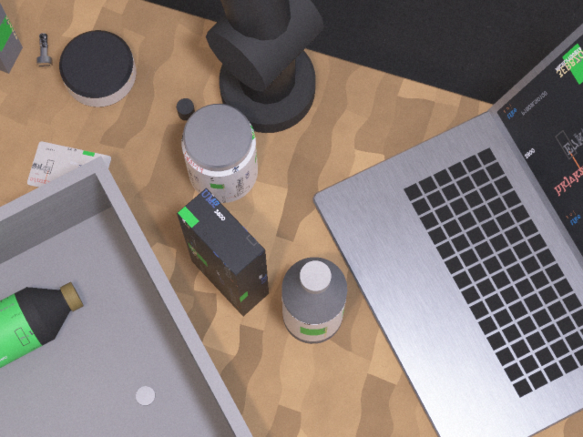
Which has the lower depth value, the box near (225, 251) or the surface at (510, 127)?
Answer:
box near (225, 251)
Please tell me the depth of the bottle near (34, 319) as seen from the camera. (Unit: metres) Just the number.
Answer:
1.25
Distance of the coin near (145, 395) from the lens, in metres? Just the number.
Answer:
1.28
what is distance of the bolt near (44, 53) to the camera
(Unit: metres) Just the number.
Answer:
1.39
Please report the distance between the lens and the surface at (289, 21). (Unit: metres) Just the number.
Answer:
1.21
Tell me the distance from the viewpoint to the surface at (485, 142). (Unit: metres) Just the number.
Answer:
1.36
